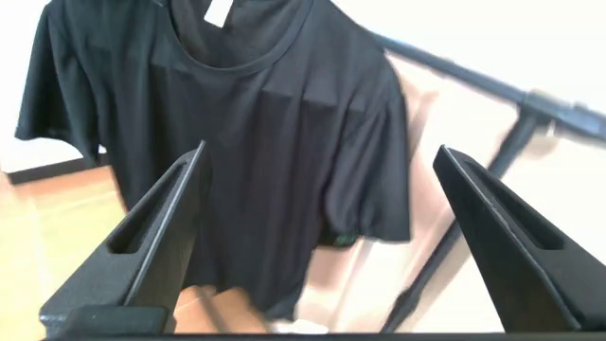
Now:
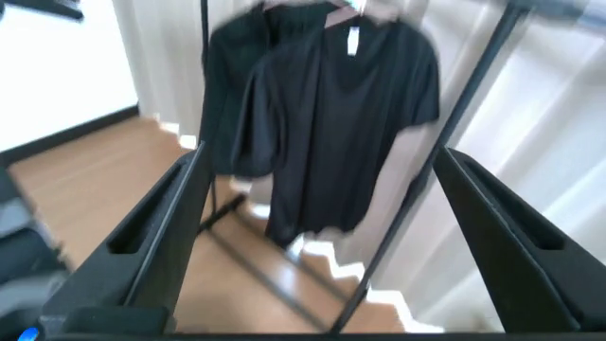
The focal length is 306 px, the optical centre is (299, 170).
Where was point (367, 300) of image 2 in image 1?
out of view
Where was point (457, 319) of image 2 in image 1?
out of view
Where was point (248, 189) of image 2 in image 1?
hidden
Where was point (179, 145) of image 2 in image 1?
hidden
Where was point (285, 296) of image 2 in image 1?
out of view
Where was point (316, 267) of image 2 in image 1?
out of view
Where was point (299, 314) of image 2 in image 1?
out of view
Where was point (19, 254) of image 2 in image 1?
out of view
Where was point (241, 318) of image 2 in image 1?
out of view
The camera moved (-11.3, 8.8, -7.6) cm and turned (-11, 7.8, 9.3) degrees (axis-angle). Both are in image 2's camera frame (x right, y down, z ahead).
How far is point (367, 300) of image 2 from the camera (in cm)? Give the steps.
In image 1: out of view, so can't triangulate
Depth by eye ≈ 120.4 cm
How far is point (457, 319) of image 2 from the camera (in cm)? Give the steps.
In image 1: out of view, so can't triangulate
Depth by eye ≈ 112.4 cm
